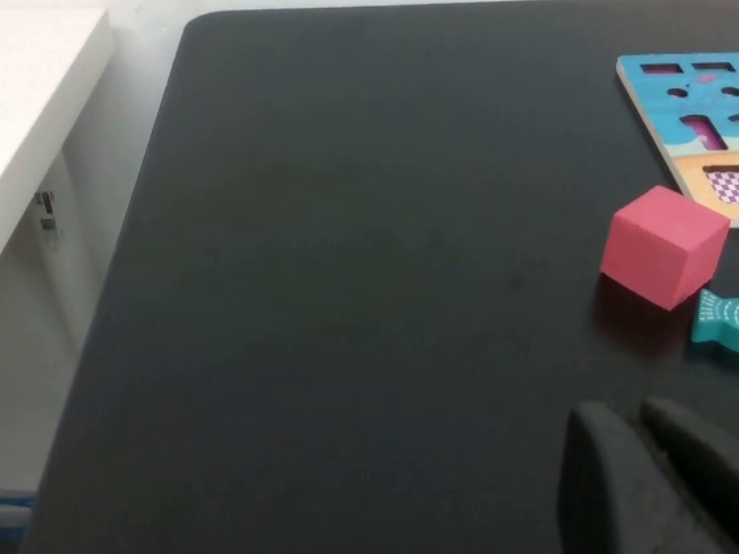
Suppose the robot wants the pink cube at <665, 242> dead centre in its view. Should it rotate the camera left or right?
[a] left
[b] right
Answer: b
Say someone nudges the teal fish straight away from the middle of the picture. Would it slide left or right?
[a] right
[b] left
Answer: a
